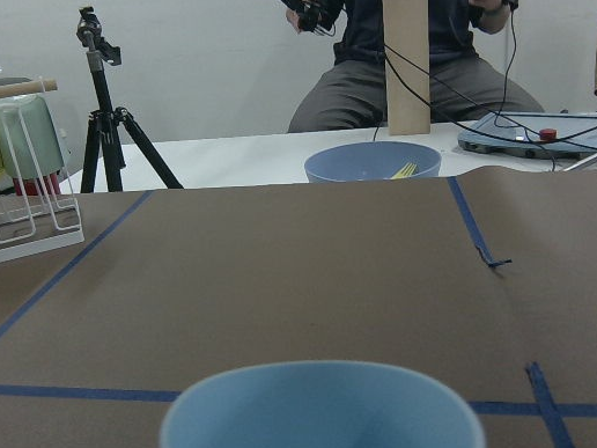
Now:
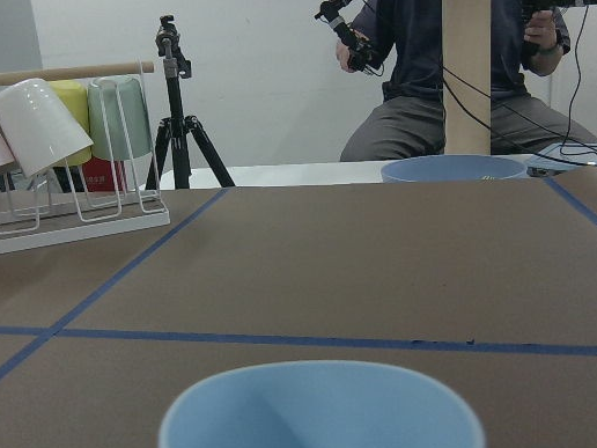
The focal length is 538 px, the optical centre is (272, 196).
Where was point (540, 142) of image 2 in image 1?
[482, 107]
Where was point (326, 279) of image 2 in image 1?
[210, 315]
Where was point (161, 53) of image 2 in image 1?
[84, 44]
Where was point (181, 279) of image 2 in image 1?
[76, 317]
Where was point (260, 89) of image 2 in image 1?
[217, 46]
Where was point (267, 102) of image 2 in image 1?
[225, 59]
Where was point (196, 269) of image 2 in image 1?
[94, 302]
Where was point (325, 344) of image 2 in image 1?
hidden
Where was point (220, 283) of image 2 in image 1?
[111, 321]
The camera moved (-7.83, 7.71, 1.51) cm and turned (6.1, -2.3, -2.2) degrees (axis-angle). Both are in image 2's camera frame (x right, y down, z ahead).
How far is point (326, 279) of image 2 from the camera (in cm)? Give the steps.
Match in image 1: (210, 315)
Lens distortion: small
Without the rotation = (210, 315) rotated by (-6.1, 2.3, 2.2) degrees = (225, 374)
Disparity in x = 225 - 326 = -101 px
Pixels from centre = 225 - 272 = -47 px
Depth = (focal length * move right - pixels from centre * move ahead) / disparity = (538 * (-7.83) - (-47) * 1.51) / (-101) = (-4212.54 - (-70.97)) / (-101) = -4141.57 / (-101) = 41.0 cm
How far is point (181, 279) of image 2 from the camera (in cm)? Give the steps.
Match in image 1: (76, 317)
Lens distortion: small
Without the rotation = (76, 317) rotated by (-6.1, 2.3, 2.2) degrees = (89, 369)
Disparity in x = 89 - 181 = -92 px
Pixels from centre = 89 - 272 = -183 px
Depth = (focal length * move right - pixels from centre * move ahead) / disparity = (538 * (-7.83) - (-183) * 1.51) / (-92) = (-4212.54 - (-276.33)) / (-92) = -3936.21 / (-92) = 42.8 cm
